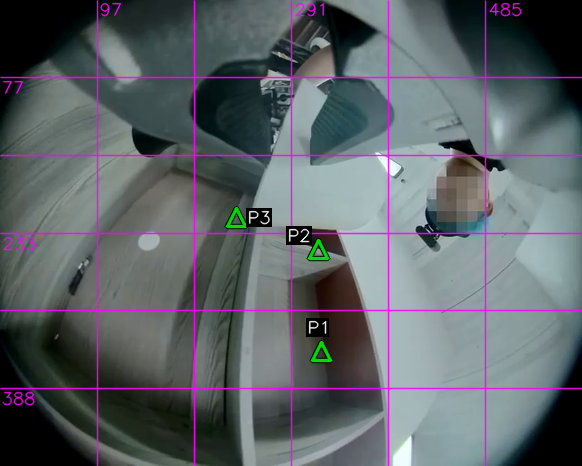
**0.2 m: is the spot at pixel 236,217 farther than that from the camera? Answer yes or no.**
yes

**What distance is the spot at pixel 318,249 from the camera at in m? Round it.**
0.28

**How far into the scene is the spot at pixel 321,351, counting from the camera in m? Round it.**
0.25

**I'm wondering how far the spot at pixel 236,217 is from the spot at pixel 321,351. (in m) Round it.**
0.41

